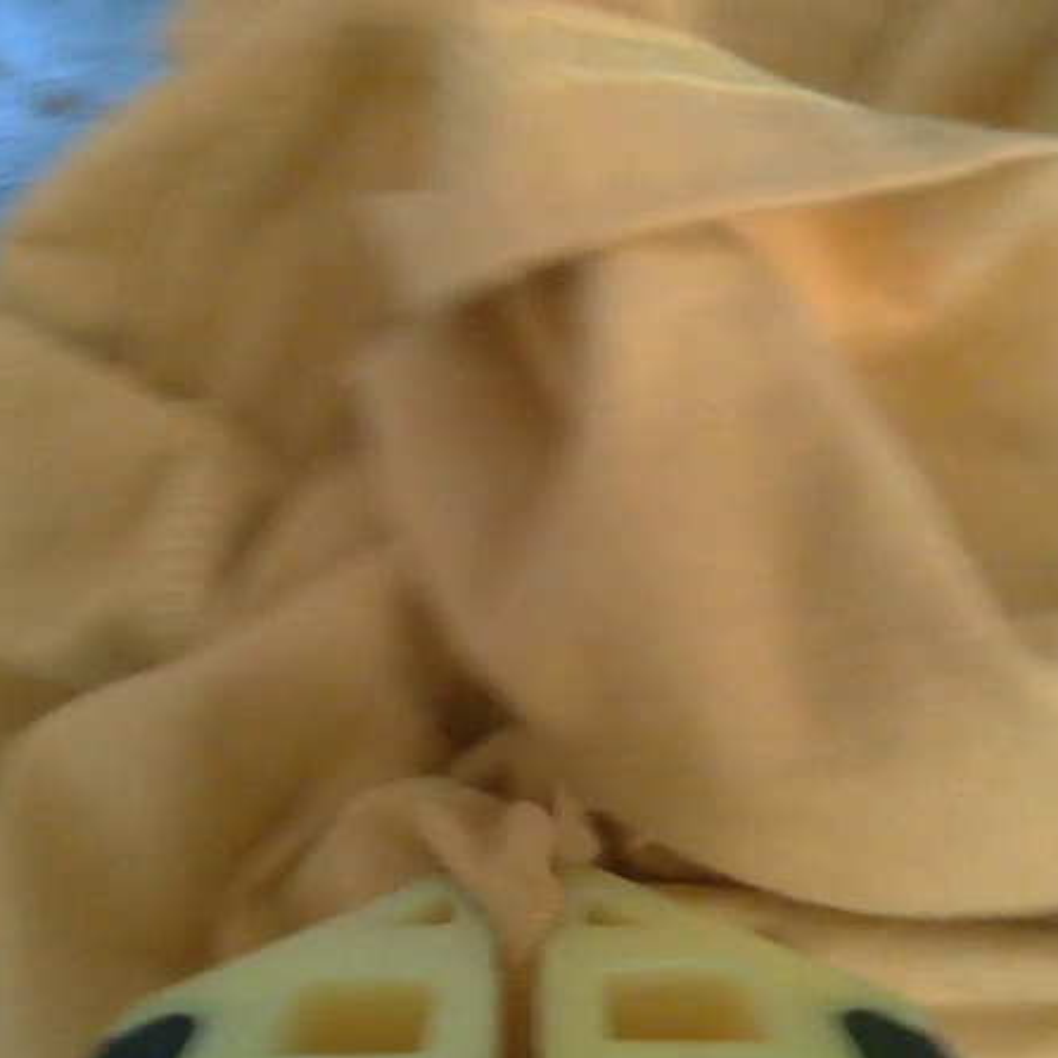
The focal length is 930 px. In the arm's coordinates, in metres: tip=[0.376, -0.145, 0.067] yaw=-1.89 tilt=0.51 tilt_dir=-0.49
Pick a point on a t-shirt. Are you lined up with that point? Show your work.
T-shirt: at (727, 546)
Spot straight below the gripper: (490, 842)
Gap right in the image ≈ 0.024 m
Gap up in the image ≈ 0.039 m
Image right, in the arm's axes = (cos(yaw), sin(yaw)) = (cos(-1.89), sin(-1.89)) = (-0.314, -0.949)
Image up, in the arm's axes = (-sin(yaw), cos(yaw)) = (0.949, -0.314)
Move = gap right × image right + gap up × image up = 0.024 × (-0.314, -0.949) + 0.039 × (0.949, -0.314) = (0.029, -0.035) m
Goal = tip + move = (0.376, -0.145) + (0.029, -0.035) = (0.405, -0.180) m
Distance to move = √(0.029² + (-0.035)²) = 0.045 m
Lined up (within 0.02 m)? 0.045 ≥ 0.02, so no
